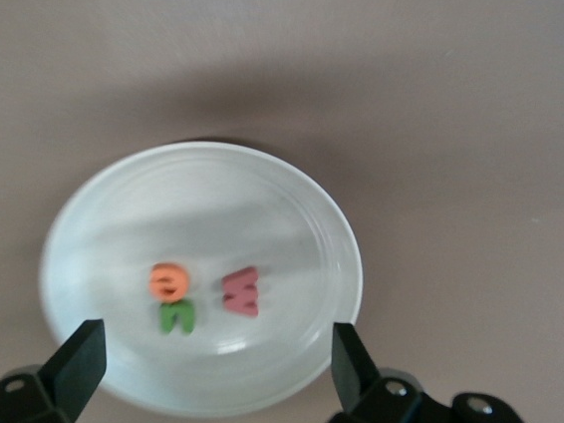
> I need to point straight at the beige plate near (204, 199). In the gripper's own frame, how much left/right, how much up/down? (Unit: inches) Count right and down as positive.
[-0.6, -1.8]
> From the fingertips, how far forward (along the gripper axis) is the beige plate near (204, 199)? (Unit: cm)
8.5
